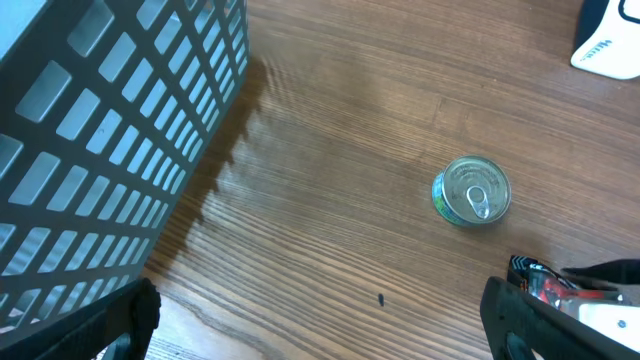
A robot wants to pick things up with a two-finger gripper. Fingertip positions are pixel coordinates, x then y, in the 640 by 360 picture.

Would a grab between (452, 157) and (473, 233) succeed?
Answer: Yes

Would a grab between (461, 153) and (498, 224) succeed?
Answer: Yes

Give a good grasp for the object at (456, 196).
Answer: [[445, 159], [485, 229]]

